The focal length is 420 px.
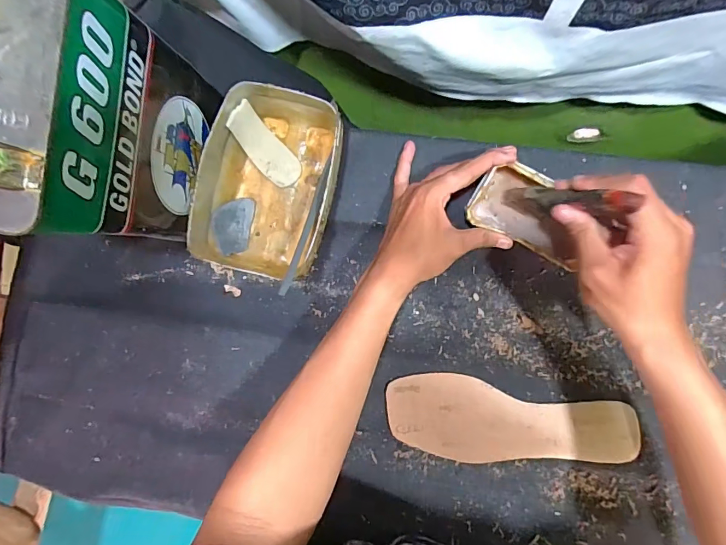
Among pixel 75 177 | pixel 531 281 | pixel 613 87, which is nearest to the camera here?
pixel 75 177

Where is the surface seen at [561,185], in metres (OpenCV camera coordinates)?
(0.164, -0.072, 0.348)

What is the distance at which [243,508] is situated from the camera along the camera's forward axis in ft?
1.024

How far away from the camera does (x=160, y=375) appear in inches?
18.91

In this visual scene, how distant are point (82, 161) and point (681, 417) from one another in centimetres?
44.4

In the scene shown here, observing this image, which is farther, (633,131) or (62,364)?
(633,131)

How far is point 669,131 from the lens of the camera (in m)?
0.811

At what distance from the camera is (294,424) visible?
0.344 meters

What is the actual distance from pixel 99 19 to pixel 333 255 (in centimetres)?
29.7

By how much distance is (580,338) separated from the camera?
1.514 ft

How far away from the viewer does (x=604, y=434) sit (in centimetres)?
43.0

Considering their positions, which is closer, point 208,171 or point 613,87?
point 208,171

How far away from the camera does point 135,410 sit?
0.485 metres

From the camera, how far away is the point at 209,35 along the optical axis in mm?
577

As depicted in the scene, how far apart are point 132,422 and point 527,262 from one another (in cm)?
48.3

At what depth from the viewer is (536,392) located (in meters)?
0.441

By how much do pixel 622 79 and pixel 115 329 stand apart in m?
0.787

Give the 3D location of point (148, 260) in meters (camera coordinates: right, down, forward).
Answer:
(-0.265, -0.014, 0.520)

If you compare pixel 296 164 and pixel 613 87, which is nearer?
pixel 296 164

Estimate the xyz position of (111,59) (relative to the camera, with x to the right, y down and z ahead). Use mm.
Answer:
(-166, -140, 278)

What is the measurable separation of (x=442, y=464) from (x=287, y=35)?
2.212 ft

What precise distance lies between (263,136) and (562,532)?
1.692ft

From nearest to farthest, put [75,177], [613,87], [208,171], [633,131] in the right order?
[75,177] → [208,171] → [613,87] → [633,131]
